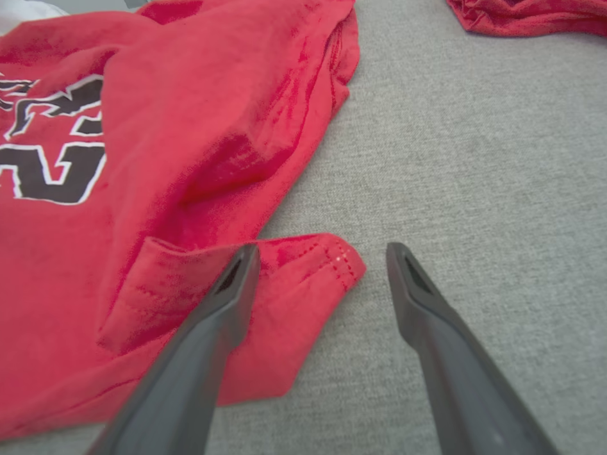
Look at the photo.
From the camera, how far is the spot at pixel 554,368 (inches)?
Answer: 4 in
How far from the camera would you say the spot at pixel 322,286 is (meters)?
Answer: 0.10 m
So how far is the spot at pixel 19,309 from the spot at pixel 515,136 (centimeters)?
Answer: 22 cm
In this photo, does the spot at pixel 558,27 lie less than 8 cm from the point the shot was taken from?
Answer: no
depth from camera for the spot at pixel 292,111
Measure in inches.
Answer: 6 in
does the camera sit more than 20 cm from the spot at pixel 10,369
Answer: no
